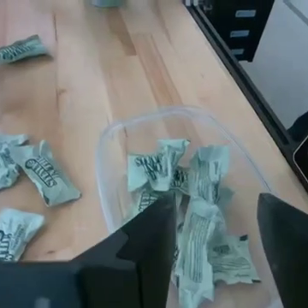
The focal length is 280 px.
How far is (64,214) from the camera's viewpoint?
0.20m

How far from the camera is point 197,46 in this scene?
0.34m

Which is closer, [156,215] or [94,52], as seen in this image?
[156,215]

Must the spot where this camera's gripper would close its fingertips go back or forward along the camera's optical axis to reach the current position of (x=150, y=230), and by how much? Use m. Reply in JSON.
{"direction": "back", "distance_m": 0.033}

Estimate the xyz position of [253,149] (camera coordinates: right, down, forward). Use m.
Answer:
(0.091, -0.004, 0.244)

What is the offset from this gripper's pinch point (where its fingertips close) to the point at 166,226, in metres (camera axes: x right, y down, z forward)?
(-0.022, 0.001, -0.026)

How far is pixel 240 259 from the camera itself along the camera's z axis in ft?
0.59

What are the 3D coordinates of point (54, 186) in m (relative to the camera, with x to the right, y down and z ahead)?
(-0.068, 0.022, 0.203)

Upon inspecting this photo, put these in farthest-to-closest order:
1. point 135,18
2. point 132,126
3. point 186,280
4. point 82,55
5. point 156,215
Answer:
point 135,18 → point 82,55 → point 132,126 → point 186,280 → point 156,215

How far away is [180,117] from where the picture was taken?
0.27 meters

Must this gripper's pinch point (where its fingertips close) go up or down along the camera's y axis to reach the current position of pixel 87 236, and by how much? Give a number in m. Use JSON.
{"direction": "down", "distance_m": 0.035}

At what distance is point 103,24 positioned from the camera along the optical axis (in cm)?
35.5

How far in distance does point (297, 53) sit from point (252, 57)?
62.65 inches

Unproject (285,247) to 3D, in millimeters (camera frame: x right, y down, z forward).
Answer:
(38, 27, 76)

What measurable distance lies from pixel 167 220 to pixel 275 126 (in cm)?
21.9

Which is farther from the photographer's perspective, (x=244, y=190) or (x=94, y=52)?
(x=94, y=52)

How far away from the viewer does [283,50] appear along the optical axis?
190.0cm

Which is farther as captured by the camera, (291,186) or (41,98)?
(41,98)

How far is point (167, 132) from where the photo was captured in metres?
0.25

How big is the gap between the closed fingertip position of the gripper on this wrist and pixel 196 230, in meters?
0.07

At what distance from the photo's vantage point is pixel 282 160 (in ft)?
0.78

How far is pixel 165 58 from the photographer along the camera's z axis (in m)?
0.32

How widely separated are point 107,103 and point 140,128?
0.04 metres

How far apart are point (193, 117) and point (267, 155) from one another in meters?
0.08

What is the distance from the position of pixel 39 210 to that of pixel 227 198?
0.13m

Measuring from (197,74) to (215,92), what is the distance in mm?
33

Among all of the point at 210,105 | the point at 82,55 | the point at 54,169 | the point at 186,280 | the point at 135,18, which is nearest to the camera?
the point at 186,280
